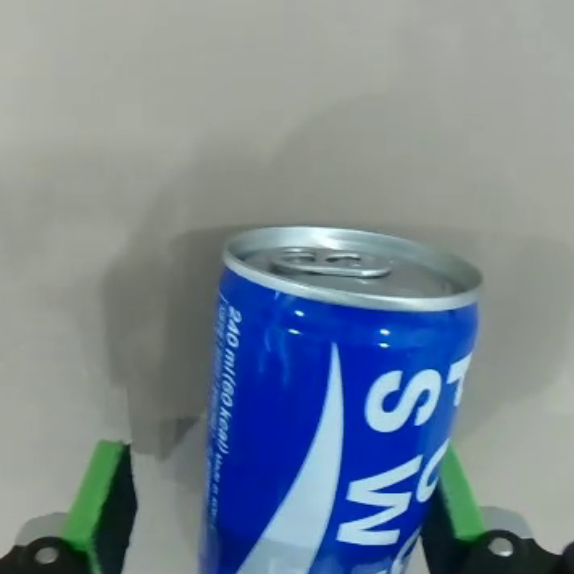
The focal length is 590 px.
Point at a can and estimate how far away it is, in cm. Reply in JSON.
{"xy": [345, 328], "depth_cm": 9.2}
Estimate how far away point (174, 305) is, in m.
0.145
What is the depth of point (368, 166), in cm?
13.1
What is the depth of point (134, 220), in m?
0.139
